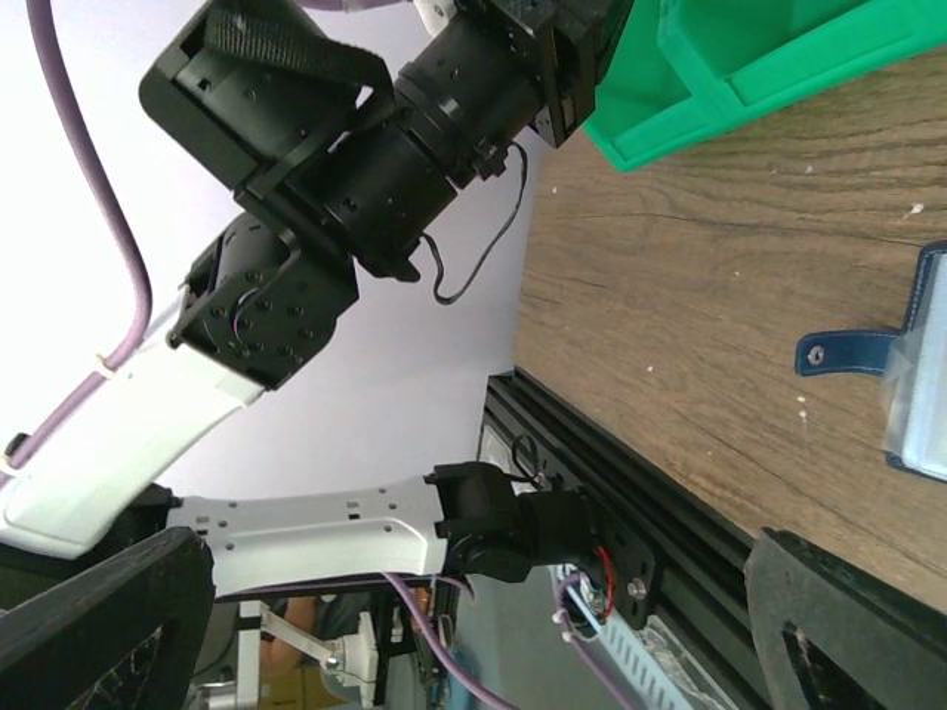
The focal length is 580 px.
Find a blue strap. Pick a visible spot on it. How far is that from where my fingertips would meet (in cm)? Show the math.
Where the fingertips would meet: pixel (480, 563), depth ≈ 9.5 cm
Blue strap: pixel (839, 351), depth ≈ 27.4 cm
Forward = object depth − fingertip depth = 27.4 − 9.5 = 17.9 cm
Right of the fingertips ≈ 17.5 cm
Down from the fingertips ≈ -3.6 cm
Total distance = √(forward² + right² + down²) = √(17.9² + 17.5² + (-3.6)²) = 25.3 cm
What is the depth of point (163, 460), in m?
0.318
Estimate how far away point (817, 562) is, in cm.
7.9
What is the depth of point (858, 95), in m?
0.295
